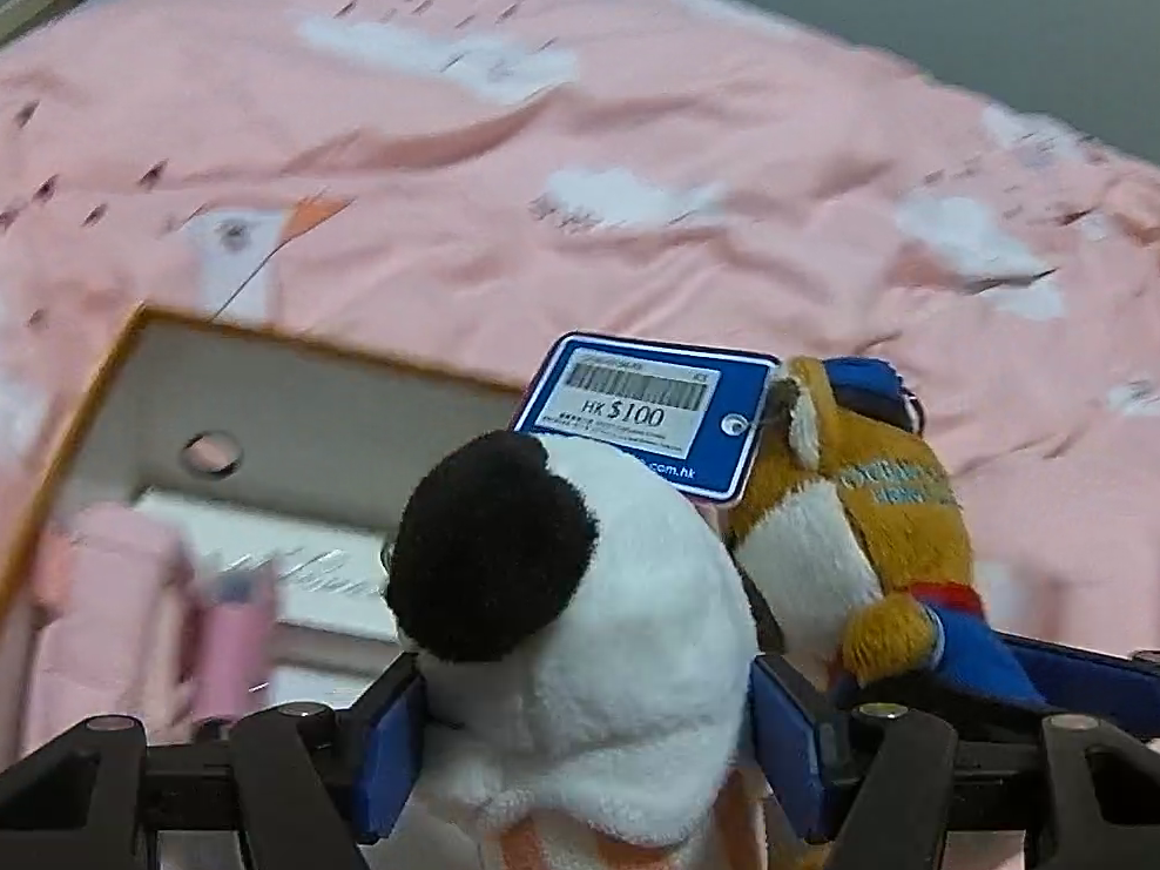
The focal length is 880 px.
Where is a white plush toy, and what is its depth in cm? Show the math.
Pixel: (598, 642)
Edge pixels: (421, 678), (750, 666)
Apparent span = √((750 − 421)² + (678 − 666)²) = 329 px
Real span ≈ 5.1 cm
Distance = focal length × real span / apparent span = 880 × 5.1 / 329 = 13.6 cm
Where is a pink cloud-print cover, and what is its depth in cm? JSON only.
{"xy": [715, 173], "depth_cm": 61.0}
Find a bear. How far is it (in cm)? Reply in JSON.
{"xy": [879, 548], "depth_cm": 16.5}
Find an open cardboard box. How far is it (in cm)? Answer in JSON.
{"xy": [11, 572], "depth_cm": 19.1}
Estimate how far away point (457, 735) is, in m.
0.13
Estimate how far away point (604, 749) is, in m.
0.13
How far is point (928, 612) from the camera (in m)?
0.15
